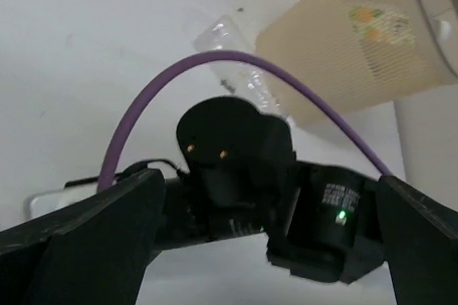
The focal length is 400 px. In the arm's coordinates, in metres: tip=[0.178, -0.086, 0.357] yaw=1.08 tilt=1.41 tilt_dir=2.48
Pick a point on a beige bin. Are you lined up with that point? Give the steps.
Beige bin: at (386, 32)
Going straight down, the gripper lands at: (15, 265)
Error right in the picture ≈ 0.297 m
Error up in the picture ≈ 0.312 m
Picture right, in the arm's axes = (cos(yaw), sin(yaw)) = (cos(1.08), sin(1.08)) = (0.471, 0.882)
Picture up, in the arm's axes = (-sin(yaw), cos(yaw)) = (-0.882, 0.471)
Move = error right × picture right + error up × picture up = 0.297 × (0.471, 0.882) + 0.312 × (-0.882, 0.471) = (-0.135, 0.409) m
New position = tip + move = (0.178, -0.086) + (-0.135, 0.409) = (0.043, 0.323) m
Length of the move = √((-0.135)² + 0.409²) = 0.431 m
Lined up (within 0.02 m)? 0.431 ≥ 0.02, so no
